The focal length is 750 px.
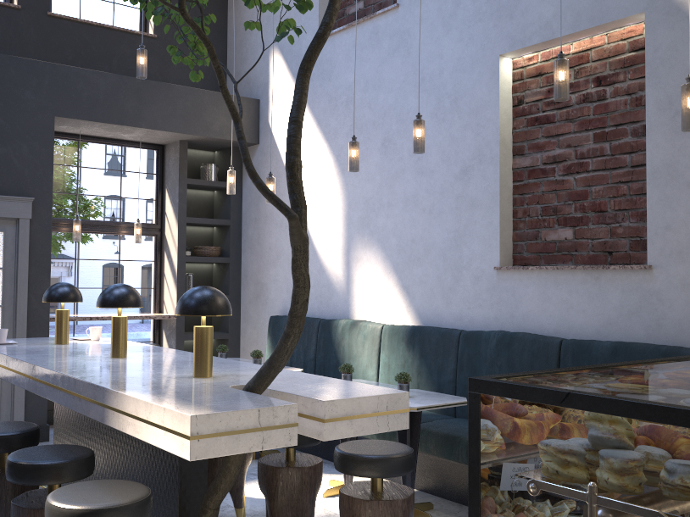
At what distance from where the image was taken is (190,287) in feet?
26.9

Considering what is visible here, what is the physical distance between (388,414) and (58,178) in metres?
5.77

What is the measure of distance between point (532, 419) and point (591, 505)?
0.18m

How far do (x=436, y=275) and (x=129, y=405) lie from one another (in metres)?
3.64

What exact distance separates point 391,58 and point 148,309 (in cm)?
383

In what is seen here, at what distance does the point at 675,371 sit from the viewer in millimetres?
1797

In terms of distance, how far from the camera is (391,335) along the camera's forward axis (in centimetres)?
628

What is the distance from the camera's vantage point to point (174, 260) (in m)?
8.08

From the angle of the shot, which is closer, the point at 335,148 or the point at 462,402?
the point at 462,402

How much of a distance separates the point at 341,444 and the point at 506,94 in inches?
129

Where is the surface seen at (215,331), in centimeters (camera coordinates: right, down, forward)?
(-149, 84, 862)

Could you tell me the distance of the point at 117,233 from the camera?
801cm

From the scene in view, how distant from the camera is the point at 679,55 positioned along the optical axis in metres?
4.59

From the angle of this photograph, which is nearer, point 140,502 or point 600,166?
point 140,502

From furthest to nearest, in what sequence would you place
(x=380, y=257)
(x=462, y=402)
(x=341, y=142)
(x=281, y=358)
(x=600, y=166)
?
1. (x=341, y=142)
2. (x=380, y=257)
3. (x=600, y=166)
4. (x=462, y=402)
5. (x=281, y=358)

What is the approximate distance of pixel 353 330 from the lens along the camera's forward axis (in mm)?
6657

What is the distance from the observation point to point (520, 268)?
214 inches

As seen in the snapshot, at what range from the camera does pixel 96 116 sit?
7.12 m

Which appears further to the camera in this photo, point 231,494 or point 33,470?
point 231,494

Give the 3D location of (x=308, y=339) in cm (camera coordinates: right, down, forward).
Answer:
(-34, 77, 716)

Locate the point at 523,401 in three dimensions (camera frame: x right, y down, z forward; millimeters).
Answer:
(347, 278, 1489)

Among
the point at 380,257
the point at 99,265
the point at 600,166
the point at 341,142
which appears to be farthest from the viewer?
the point at 99,265

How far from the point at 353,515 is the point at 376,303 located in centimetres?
341
